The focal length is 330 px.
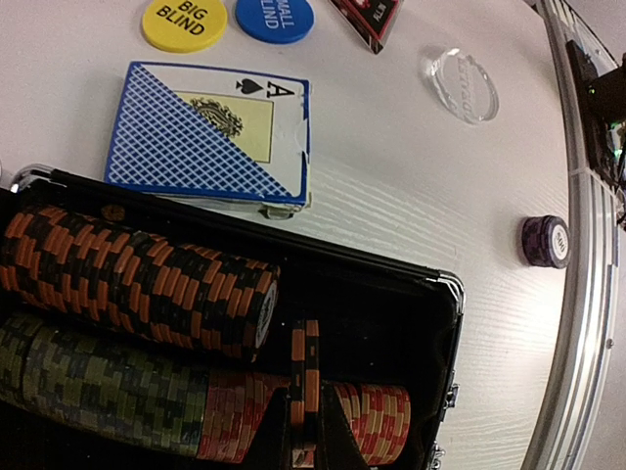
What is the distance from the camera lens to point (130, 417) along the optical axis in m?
0.089

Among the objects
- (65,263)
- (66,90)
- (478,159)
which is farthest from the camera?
(478,159)

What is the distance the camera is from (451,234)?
0.195 metres

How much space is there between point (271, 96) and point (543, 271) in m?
0.245

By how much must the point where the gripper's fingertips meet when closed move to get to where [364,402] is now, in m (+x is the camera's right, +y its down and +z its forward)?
(0.025, 0.018, 0.029)

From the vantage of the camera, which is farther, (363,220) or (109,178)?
(363,220)

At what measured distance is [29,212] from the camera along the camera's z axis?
0.092 m

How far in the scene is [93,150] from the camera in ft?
0.457

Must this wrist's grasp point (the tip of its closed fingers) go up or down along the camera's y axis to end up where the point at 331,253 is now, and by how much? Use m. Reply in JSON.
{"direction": "up", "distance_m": 0.043}

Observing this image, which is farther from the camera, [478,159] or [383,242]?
[478,159]

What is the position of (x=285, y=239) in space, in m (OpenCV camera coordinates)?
(-0.007, 0.004, 0.127)

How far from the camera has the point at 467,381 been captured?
18.6 centimetres

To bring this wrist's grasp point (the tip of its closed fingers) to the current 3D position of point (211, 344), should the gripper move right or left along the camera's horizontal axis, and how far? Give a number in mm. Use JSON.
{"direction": "left", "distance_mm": 32}

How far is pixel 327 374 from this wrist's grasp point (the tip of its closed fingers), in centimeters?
4.9

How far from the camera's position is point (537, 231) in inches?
7.99

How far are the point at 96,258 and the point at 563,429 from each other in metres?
0.370

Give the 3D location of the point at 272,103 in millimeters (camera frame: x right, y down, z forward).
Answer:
(-14, -59, 148)

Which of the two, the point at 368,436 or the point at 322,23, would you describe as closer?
the point at 368,436

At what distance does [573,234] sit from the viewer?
24.7 centimetres

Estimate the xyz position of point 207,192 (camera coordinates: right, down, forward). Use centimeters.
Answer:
(-4.0, -1.5, 13.4)

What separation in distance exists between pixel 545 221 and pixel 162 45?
27.6 cm

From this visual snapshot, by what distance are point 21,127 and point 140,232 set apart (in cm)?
10.9

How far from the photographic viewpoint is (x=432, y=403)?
0.130 meters

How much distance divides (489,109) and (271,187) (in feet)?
0.631

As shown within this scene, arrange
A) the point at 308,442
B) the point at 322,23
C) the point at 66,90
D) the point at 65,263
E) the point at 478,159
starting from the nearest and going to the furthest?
the point at 308,442 < the point at 65,263 < the point at 66,90 < the point at 322,23 < the point at 478,159

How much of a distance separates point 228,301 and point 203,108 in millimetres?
86

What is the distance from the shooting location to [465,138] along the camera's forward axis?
21.2 centimetres
